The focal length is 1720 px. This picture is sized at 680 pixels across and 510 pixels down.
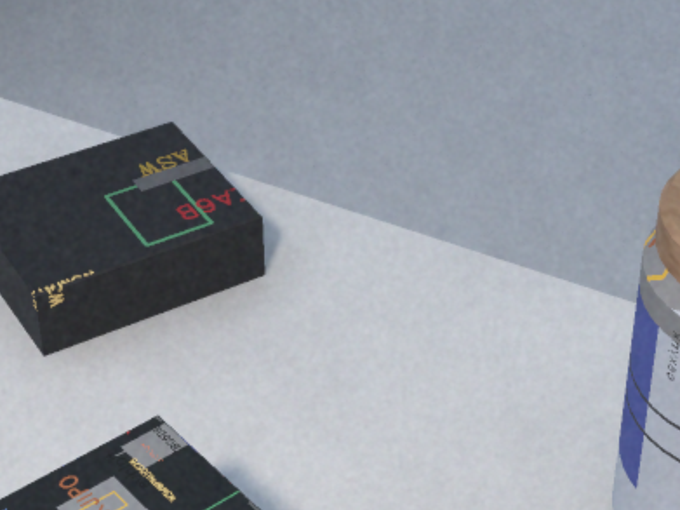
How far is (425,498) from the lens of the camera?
1.758 ft

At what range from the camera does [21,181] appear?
24.56 inches

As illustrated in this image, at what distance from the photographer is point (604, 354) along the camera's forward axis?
589mm

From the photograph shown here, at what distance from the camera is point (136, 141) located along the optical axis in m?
0.644

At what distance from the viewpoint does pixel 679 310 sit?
17.72 inches

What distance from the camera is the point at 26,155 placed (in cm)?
68.6

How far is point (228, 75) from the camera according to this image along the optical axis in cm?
190.2
